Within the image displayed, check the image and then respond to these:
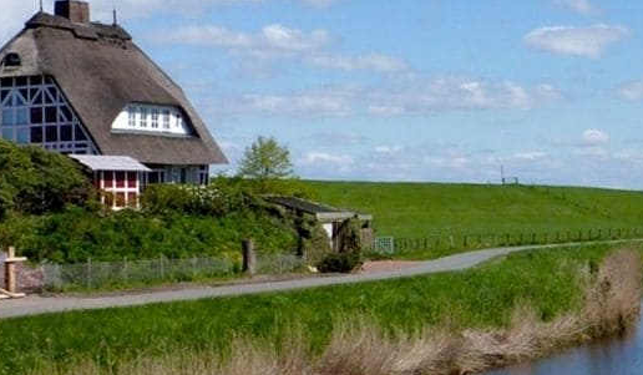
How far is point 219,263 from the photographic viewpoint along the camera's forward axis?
40708mm

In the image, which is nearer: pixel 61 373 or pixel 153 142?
pixel 61 373

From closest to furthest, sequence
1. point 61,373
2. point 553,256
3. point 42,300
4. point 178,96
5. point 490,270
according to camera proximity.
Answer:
point 61,373 < point 42,300 < point 490,270 < point 553,256 < point 178,96

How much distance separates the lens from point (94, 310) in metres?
26.5

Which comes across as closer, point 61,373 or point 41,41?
point 61,373

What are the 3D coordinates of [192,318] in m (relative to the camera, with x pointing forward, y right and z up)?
(26.72, -2.88, -2.92)

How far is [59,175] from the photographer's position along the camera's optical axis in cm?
4873

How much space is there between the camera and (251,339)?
25112 mm

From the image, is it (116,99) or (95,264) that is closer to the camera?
(95,264)

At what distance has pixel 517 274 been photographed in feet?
130

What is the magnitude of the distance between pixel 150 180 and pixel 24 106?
21.7ft

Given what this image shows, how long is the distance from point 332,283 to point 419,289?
2.69 m

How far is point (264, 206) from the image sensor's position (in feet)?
170

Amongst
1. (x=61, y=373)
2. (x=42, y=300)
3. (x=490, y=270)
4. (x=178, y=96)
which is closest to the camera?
(x=61, y=373)

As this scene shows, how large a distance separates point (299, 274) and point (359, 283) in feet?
25.5

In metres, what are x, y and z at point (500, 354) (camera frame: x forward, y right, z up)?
(31.05, 4.66, -4.35)

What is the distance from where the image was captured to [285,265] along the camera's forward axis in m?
43.4

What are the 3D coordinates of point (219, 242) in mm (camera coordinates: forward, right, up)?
(46008, -3895, -2104)

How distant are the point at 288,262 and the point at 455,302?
38.5 ft

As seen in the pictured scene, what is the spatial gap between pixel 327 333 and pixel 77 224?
18.8 metres

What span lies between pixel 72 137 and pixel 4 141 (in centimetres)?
384

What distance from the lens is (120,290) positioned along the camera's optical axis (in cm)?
3493

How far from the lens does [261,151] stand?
66.4m
